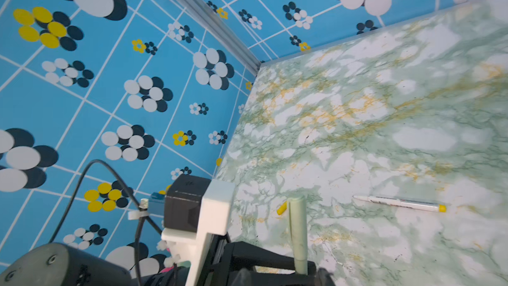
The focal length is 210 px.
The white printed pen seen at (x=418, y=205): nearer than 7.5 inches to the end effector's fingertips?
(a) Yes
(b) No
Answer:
(b)
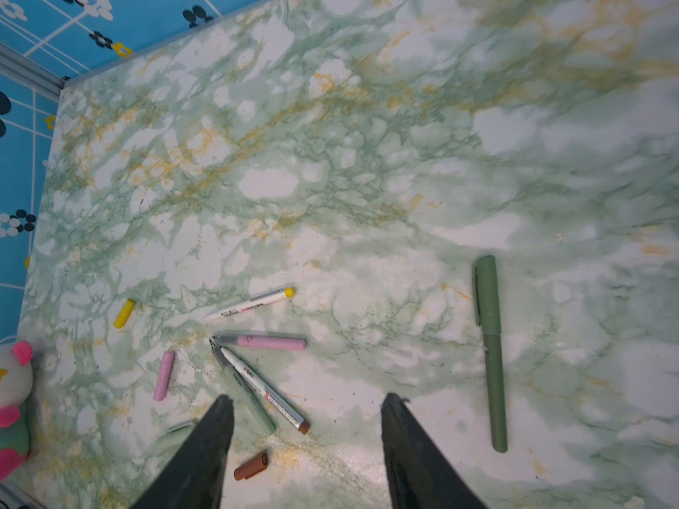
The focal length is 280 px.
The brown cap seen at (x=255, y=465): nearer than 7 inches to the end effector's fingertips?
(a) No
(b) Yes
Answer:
(a)
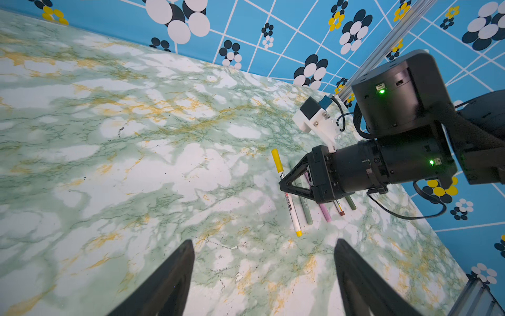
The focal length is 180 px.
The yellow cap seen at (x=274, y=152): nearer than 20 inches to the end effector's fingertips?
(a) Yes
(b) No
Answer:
(a)
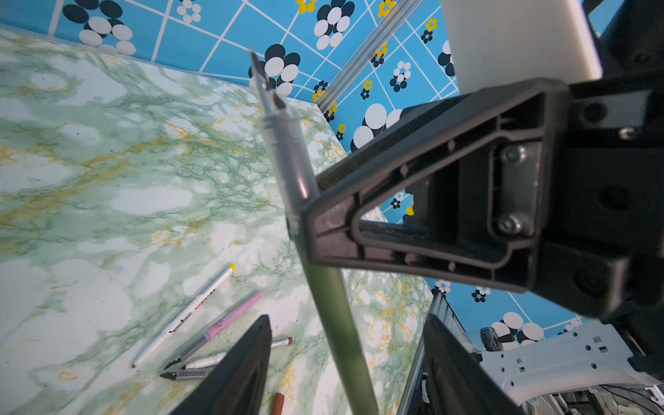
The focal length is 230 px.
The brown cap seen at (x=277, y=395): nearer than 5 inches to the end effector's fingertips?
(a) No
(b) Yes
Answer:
(a)
